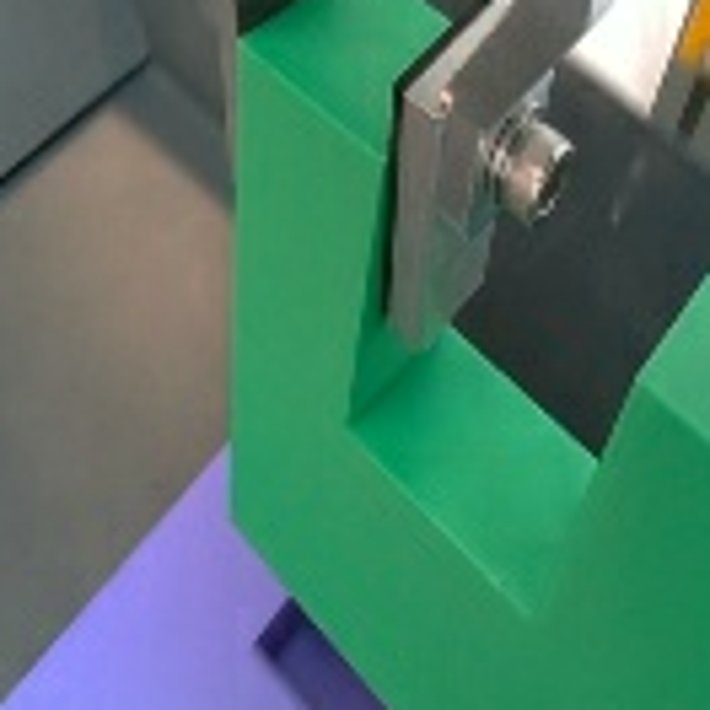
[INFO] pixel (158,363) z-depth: 48.7 centimetres.
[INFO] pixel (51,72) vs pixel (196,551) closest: Pixel (196,551).
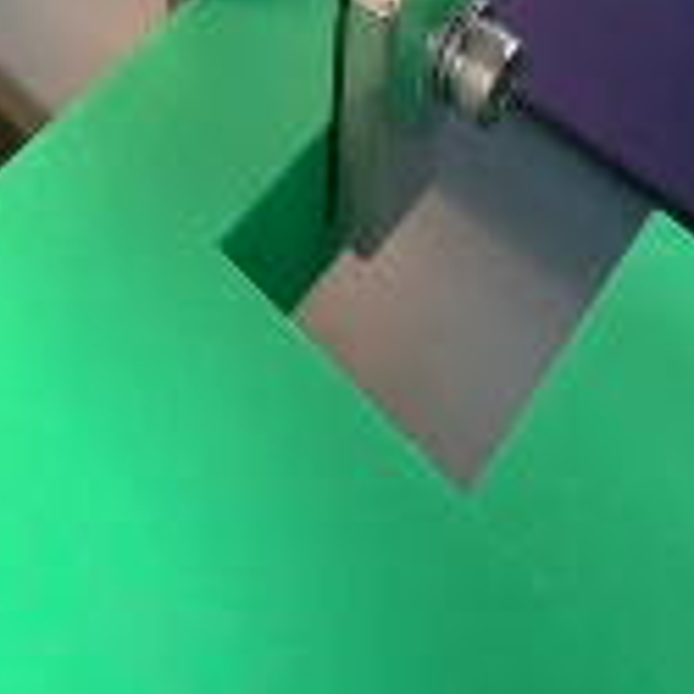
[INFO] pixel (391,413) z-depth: 21.2 centimetres.
